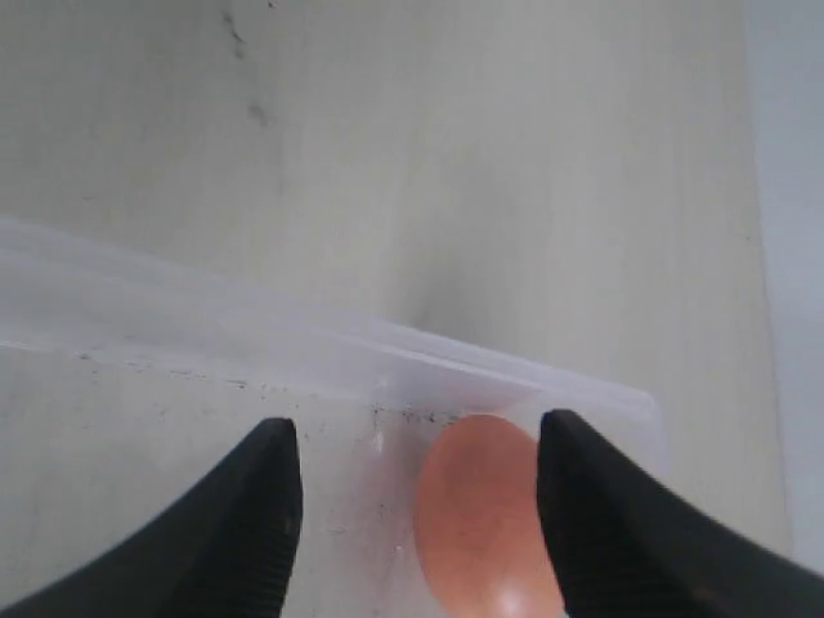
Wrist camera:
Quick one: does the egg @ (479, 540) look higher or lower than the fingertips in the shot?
The egg @ (479, 540) is lower in the shot.
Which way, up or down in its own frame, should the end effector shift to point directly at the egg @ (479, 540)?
Shift down.
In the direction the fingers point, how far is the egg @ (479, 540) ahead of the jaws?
Close to 2.4 centimetres.
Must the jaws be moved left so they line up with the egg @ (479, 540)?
Nope
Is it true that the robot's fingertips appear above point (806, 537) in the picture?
Yep.
